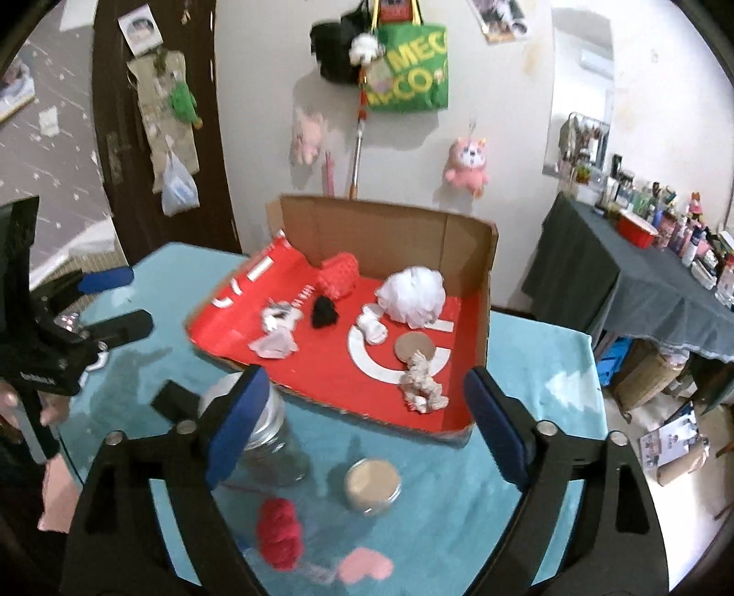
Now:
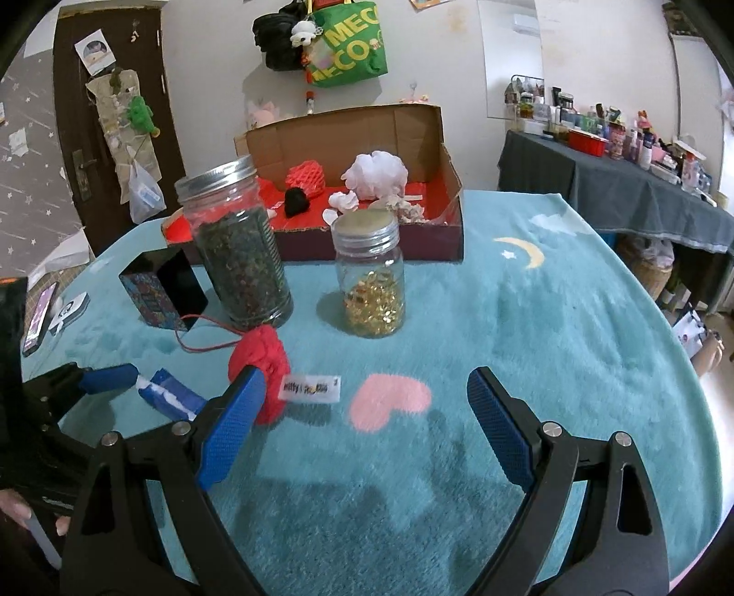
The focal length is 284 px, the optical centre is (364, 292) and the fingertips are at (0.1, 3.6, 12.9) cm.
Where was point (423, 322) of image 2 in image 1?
[407, 510]
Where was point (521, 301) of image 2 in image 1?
[491, 505]
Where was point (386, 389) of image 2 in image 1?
[365, 560]
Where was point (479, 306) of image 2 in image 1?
[455, 504]
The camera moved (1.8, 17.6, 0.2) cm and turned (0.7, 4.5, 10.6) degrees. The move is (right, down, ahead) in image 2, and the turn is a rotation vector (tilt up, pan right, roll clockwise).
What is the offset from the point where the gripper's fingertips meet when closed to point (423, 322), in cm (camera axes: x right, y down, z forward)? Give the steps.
In image 1: (407, 510)
Lens distortion: too large to triangulate
Depth by eye: about 20.0 cm
Right of the camera = (x - centre x) * depth / focal length = (423 - 364) * 20.0 / 284 = 4.2 cm
Down from the camera = (y - centre y) * depth / focal length = (322 - 292) * 20.0 / 284 = 2.1 cm
Offset = (right, down, depth) - fingertips = (4.2, 2.1, 20.0) - (0.1, 3.6, 12.9) = (4.1, -1.5, 7.1) cm
Is that point where the fingertips would close? no
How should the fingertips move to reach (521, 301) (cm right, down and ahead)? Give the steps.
In image 1: (491, 505)
Lens distortion: too large to triangulate
Depth by eye: about 20.2 cm
Right of the camera: about 12.6 cm
Down from the camera: about 0.7 cm
Offset = (right, down, depth) - fingertips = (12.6, 0.7, 20.2) - (0.1, 3.6, 12.9) = (12.5, -2.9, 7.3) cm
Is that point where the fingertips would close? no
